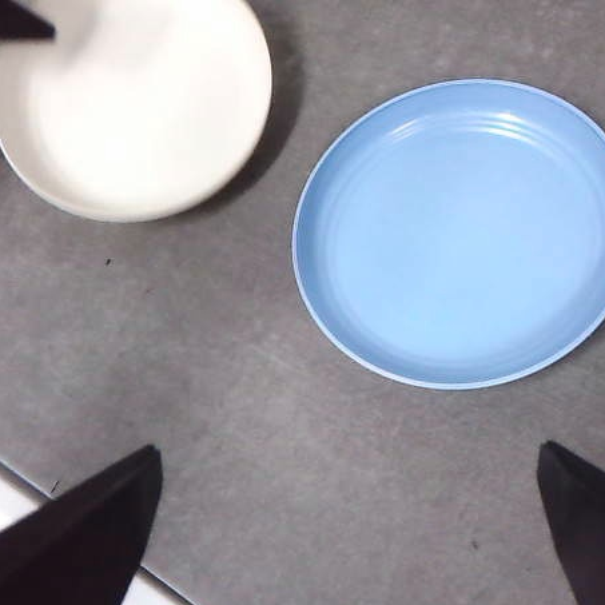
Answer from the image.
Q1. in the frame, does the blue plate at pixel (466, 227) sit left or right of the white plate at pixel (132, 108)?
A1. Right.

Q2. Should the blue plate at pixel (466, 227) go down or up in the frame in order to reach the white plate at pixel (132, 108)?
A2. Up.

